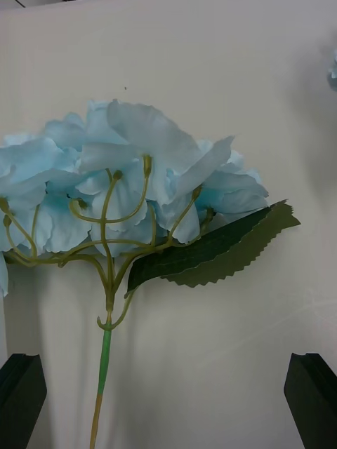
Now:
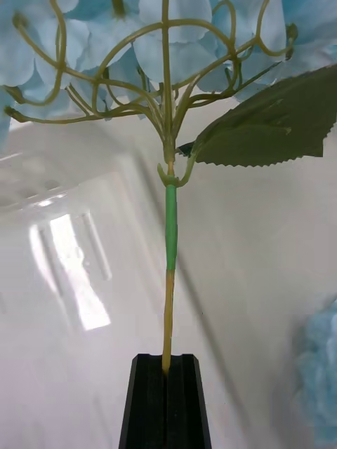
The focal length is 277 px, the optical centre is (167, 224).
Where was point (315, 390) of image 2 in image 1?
out of view
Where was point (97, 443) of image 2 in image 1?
out of view
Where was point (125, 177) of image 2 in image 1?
out of view
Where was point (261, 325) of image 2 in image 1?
out of view
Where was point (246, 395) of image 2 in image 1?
out of view
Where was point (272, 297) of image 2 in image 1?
out of view
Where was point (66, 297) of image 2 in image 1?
out of view
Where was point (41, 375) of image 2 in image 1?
out of view
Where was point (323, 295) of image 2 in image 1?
out of view
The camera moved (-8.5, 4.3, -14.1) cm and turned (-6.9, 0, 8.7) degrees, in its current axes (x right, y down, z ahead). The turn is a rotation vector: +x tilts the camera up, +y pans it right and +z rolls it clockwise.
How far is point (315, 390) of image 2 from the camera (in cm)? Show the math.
Same point in image 1: out of view, so can't triangulate
Estimated depth ≈ 28.6 cm
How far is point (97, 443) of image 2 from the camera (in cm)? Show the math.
Same point in image 1: out of view, so can't triangulate
Estimated depth ≈ 27.1 cm
